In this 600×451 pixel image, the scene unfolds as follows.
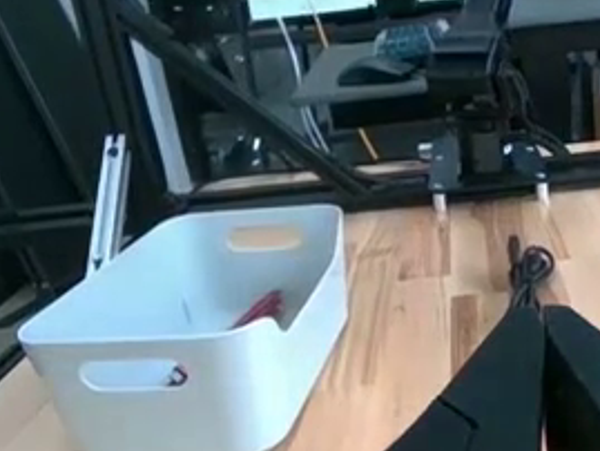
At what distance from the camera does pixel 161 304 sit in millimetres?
551

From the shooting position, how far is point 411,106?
1.09 metres

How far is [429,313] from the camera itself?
20.84 inches

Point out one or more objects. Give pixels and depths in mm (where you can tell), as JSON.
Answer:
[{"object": "red cable", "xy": [262, 304]}, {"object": "black cable", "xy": [527, 264]}, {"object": "bin", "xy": [197, 365], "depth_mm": 398}]

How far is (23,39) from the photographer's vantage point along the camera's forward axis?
2.79 metres

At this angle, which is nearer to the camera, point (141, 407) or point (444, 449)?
point (444, 449)

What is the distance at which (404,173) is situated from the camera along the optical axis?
82.3 centimetres

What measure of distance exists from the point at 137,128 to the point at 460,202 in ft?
1.10

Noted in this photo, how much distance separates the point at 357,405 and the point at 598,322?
17.3cm

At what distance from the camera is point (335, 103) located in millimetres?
1106

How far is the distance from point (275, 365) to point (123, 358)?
7.7 centimetres

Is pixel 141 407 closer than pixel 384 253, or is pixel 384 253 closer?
pixel 141 407

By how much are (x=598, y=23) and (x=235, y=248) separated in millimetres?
736

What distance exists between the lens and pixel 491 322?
50.0 centimetres

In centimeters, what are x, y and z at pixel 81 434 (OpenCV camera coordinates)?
(-11.9, 11.8, 44.9)

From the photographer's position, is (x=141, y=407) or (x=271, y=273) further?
(x=271, y=273)

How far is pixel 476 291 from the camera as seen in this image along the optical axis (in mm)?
547

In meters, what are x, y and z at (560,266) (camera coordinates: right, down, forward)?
(0.209, 0.034, 0.553)
